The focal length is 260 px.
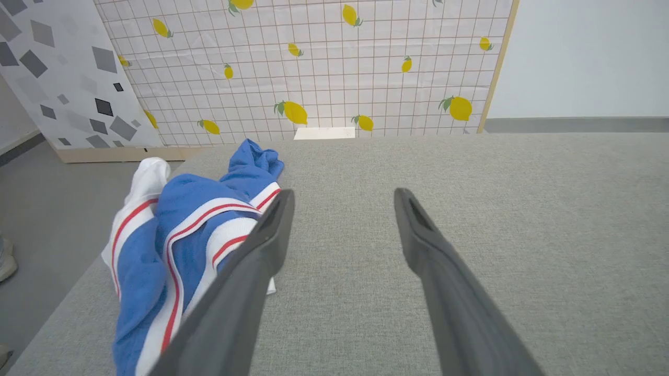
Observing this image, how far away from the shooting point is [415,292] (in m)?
0.211

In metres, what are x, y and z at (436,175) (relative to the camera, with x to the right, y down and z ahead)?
(0.132, -0.005, 0.331)

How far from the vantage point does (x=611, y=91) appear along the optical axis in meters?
0.916

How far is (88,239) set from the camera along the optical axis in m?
0.750

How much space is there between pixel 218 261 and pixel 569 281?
28.5 centimetres

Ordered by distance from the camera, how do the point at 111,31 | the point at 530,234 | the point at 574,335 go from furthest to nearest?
the point at 111,31
the point at 530,234
the point at 574,335

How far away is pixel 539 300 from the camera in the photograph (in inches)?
7.75

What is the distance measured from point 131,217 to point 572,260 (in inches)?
14.96

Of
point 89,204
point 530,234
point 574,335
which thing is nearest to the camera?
point 574,335

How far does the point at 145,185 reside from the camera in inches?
9.26

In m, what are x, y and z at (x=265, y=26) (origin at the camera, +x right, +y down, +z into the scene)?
(-0.189, -0.432, 0.718)

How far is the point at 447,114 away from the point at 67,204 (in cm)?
135.3

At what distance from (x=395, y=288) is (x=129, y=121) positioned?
1.114m

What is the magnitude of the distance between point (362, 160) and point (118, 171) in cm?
110.6

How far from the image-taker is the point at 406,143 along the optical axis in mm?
406

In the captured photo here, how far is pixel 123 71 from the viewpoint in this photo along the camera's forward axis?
81.1 centimetres

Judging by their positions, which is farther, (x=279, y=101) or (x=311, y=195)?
(x=279, y=101)

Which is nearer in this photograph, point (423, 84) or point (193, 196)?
point (193, 196)

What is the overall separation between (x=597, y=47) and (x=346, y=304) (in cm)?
122.1

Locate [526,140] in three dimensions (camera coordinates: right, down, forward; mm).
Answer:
(304, -62, 399)

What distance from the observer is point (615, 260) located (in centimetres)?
21.9

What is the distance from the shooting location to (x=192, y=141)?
0.969m

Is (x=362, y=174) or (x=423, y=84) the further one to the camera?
(x=423, y=84)
